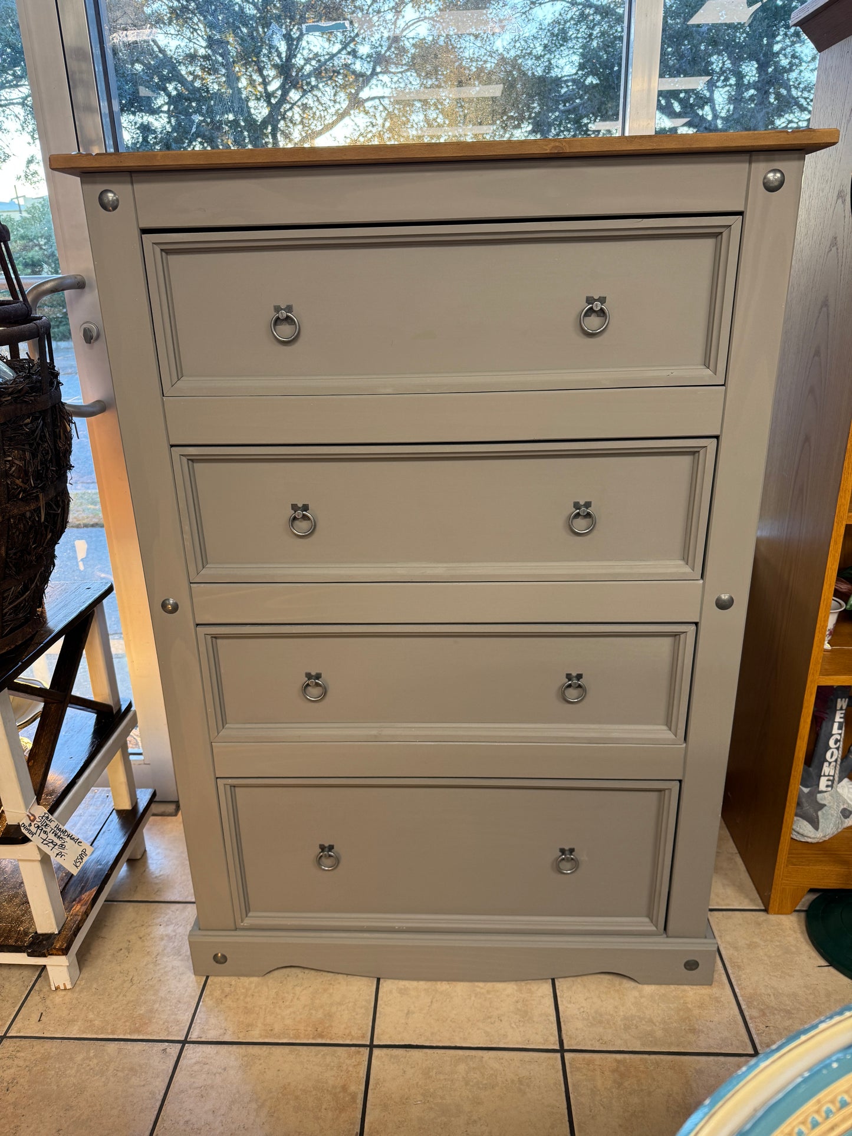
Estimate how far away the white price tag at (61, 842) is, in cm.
132.5
